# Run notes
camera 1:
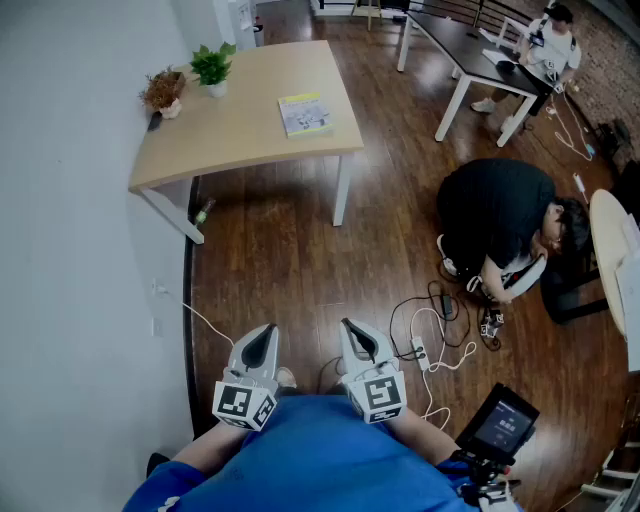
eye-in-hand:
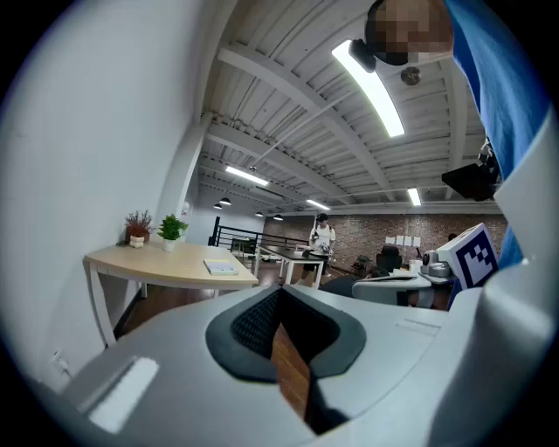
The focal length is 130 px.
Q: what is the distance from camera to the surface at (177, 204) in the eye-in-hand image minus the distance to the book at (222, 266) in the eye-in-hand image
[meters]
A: 0.87
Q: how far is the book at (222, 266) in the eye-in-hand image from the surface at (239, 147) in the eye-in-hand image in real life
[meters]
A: 2.51
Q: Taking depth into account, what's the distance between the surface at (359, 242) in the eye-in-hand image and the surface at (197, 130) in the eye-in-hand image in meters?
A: 5.71
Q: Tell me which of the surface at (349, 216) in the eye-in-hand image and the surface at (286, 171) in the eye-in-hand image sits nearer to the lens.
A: surface at (286, 171) in the eye-in-hand image
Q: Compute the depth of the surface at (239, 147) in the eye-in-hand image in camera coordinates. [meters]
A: 2.49
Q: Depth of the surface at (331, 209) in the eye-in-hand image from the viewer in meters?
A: 5.53
